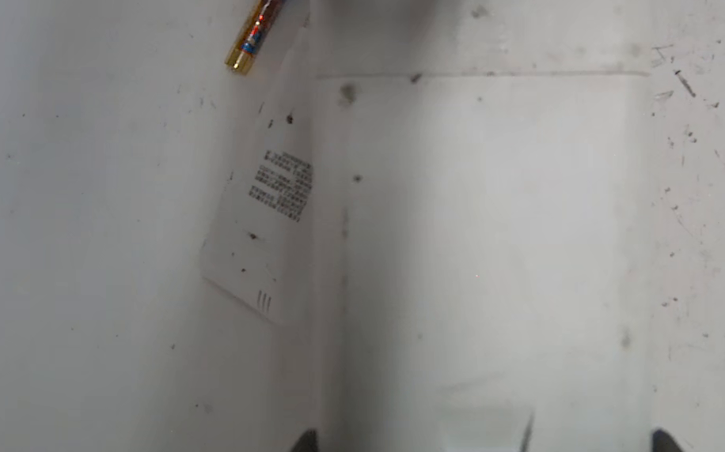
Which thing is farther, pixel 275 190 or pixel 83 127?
pixel 83 127

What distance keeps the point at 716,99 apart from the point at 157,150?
24.2 centimetres

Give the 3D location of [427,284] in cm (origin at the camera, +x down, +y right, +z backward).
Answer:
(0.8, 1.0, -8.2)

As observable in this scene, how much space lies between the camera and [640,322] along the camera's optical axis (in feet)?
0.253

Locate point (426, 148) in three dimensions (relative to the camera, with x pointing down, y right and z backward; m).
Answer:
(-0.011, 0.010, -0.079)

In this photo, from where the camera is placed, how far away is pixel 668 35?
169 millimetres

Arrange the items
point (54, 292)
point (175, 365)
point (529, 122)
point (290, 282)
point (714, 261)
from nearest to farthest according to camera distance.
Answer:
point (529, 122) < point (714, 261) < point (290, 282) < point (175, 365) < point (54, 292)

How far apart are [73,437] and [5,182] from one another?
12.6cm

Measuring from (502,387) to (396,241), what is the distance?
0.085 feet

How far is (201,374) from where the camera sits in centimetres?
25.4

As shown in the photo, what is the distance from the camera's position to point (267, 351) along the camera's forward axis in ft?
0.787

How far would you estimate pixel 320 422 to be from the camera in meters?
0.092

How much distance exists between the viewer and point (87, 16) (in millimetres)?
303

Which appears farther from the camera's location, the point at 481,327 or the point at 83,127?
the point at 83,127

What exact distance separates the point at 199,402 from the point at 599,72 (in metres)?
0.224

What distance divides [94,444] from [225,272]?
10.3 centimetres

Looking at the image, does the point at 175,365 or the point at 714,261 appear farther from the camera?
the point at 175,365

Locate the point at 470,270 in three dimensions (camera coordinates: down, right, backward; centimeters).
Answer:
(0.6, 1.7, -8.0)

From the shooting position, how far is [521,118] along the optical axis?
76 mm

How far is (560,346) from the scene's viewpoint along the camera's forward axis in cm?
7.9

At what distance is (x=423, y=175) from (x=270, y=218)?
14.8cm

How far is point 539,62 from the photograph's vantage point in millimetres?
74

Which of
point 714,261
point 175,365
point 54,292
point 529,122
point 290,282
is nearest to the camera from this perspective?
point 529,122
